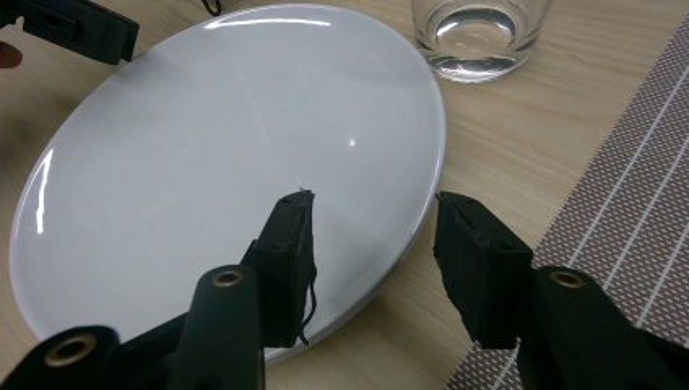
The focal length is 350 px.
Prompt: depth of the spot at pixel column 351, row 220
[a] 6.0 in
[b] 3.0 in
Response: a

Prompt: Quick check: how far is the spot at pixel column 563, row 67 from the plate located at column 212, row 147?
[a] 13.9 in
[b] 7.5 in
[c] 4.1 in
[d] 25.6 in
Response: b

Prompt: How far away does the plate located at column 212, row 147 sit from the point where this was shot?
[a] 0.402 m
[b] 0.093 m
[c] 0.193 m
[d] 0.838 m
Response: c

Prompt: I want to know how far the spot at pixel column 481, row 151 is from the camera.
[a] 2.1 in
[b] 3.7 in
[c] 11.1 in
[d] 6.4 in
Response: d

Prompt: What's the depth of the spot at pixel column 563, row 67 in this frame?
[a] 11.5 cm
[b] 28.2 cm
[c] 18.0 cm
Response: c

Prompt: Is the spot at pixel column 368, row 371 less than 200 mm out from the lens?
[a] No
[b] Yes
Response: b

